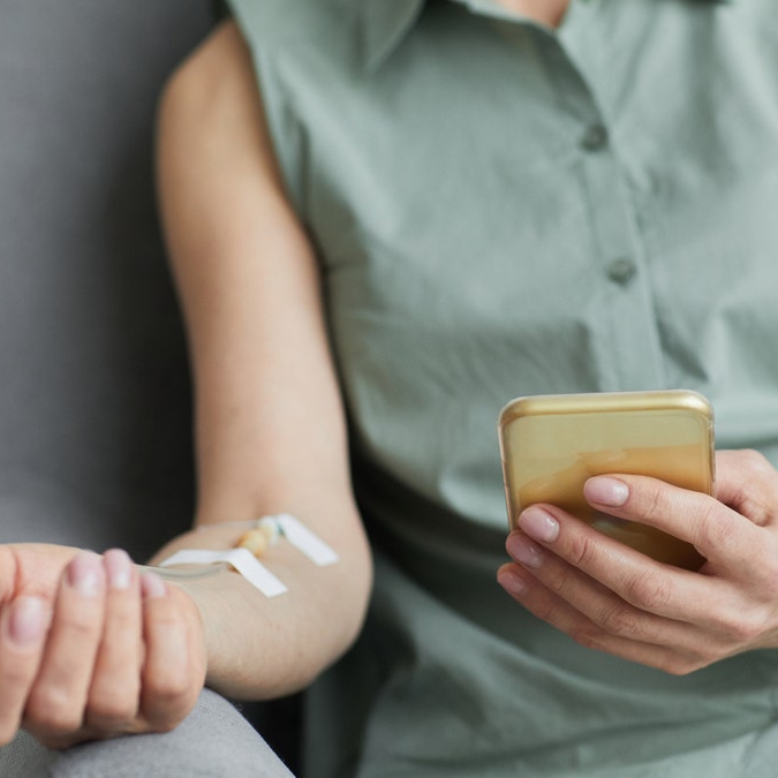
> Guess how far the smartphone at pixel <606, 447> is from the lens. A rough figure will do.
63 cm
